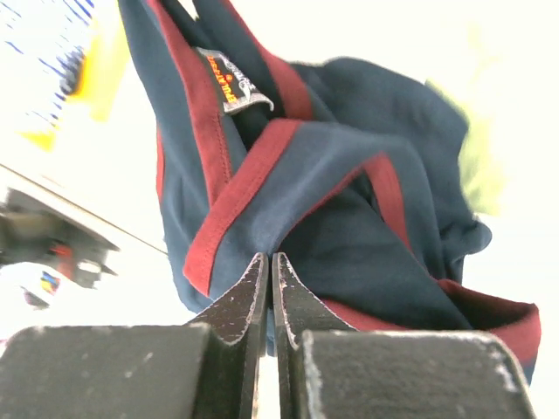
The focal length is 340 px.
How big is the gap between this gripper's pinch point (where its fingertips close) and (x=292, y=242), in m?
0.03

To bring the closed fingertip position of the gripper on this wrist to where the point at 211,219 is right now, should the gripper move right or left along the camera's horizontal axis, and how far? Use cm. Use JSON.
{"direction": "left", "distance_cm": 2.9}

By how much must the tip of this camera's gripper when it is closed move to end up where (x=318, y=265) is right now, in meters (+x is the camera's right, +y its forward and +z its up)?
(0.025, 0.035, -0.009)

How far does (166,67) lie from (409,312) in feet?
0.64

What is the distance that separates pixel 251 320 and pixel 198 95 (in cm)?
14.0

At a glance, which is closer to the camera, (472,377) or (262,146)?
(472,377)

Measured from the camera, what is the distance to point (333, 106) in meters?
0.31

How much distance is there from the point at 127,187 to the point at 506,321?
1.284ft

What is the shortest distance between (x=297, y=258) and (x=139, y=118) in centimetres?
31.5

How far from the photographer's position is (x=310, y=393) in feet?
0.11

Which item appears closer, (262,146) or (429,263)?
(262,146)

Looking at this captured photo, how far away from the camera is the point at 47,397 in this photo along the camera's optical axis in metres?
0.03

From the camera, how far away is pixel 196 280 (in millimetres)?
172

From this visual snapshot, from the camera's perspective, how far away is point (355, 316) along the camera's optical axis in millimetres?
179

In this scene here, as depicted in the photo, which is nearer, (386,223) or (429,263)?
(386,223)

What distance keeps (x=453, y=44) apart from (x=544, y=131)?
3.97 inches

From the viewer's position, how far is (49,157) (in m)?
0.46

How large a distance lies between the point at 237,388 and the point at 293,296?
44 mm

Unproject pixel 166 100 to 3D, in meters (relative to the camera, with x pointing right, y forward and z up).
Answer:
(-0.065, 0.194, 0.064)

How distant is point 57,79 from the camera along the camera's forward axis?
0.37m

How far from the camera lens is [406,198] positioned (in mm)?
221

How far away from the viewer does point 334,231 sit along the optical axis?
0.623 ft

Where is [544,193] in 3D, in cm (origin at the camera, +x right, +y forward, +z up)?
(20.8, 26.5, 1.5)

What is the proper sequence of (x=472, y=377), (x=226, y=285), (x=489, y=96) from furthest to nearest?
(x=489, y=96) → (x=226, y=285) → (x=472, y=377)

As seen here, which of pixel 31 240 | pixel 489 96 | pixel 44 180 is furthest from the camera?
pixel 44 180

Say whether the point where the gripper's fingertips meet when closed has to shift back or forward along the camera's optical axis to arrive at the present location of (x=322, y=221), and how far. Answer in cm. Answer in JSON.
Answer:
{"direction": "forward", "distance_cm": 4.0}

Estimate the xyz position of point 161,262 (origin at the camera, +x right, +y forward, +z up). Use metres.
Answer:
(-0.137, 0.397, -0.058)
